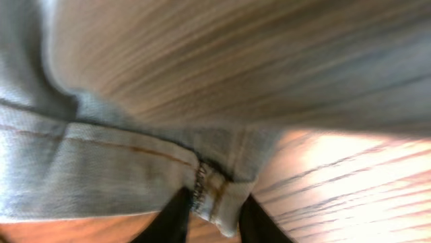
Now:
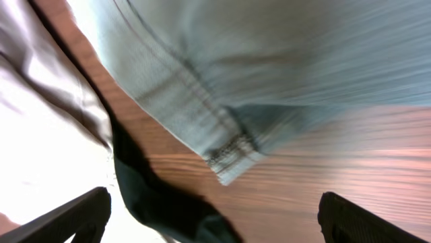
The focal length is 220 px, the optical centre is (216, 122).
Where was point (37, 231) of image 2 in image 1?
on the gripper
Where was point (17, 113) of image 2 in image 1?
out of view
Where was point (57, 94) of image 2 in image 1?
out of view
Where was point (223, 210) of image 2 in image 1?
out of view
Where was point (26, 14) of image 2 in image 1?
out of view
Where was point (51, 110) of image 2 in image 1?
out of view
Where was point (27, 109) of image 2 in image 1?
out of view
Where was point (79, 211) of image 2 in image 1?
on the gripper
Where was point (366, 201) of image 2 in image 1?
out of view
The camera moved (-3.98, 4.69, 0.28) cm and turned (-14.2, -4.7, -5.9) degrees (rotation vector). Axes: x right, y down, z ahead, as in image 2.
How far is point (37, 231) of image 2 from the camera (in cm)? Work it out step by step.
Match in image 1: it moves with the camera, so can't triangulate
Depth ≈ 5.8 cm
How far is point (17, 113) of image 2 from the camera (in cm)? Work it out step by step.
Match in image 1: out of view, so can't triangulate
Depth ≈ 14.1 cm
